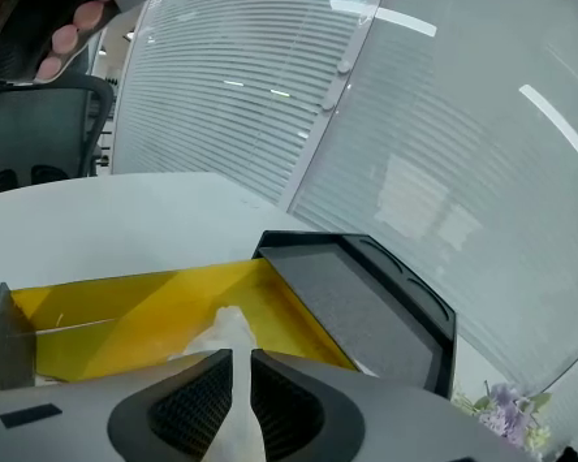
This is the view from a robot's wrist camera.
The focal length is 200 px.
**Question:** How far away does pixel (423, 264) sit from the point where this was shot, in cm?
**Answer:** 42.5 centimeters

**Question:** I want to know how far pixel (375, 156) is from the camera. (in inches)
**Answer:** 16.8 inches

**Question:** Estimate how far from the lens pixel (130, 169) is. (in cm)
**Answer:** 76.7 centimeters

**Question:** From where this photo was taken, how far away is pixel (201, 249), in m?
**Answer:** 0.247 meters

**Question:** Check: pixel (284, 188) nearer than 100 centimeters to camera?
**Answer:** yes

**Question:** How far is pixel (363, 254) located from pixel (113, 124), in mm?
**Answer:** 1233 millimeters

